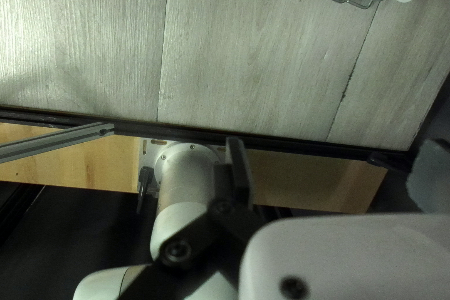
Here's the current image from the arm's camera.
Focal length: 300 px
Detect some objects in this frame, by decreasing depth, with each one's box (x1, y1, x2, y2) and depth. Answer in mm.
light wooden board: [248, 150, 387, 214]; 587 mm
black clamp: [136, 166, 154, 214]; 556 mm
light wooden board: [158, 0, 376, 141]; 477 mm

